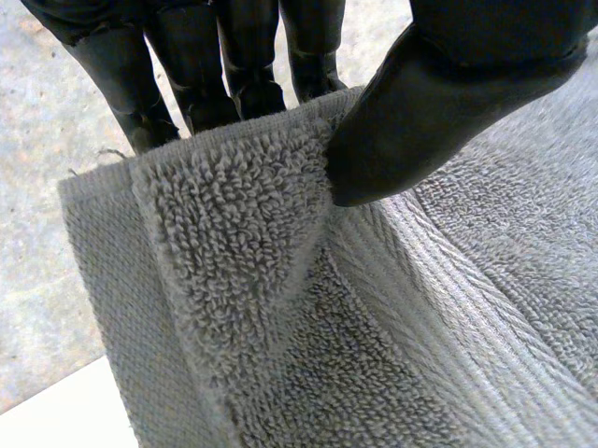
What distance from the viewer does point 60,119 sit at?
45.4cm

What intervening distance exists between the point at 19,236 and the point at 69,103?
0.579 ft

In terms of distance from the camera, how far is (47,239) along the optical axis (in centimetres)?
45.5

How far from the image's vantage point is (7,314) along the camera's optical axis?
0.44 m

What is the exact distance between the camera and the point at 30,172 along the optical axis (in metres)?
0.44

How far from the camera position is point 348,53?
2.143 ft

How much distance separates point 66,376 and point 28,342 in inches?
2.57

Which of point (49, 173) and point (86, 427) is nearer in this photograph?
point (86, 427)

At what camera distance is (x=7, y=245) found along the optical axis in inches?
17.20

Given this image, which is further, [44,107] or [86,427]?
[44,107]

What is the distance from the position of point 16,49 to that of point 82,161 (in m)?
0.14

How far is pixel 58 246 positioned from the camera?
18.19 inches

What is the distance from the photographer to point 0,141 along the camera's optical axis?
428mm

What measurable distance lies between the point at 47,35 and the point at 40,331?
368 millimetres

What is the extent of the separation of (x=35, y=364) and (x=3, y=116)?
306 mm

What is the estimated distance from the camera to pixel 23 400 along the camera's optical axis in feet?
1.49

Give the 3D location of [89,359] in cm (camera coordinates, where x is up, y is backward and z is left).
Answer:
(-17.7, -48.5, 28.1)

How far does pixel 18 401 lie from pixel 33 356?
57 mm

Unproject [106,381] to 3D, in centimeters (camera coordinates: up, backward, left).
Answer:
(-18.3, -43.2, 22.9)

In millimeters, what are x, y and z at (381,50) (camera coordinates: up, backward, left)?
(334, -689, -155)
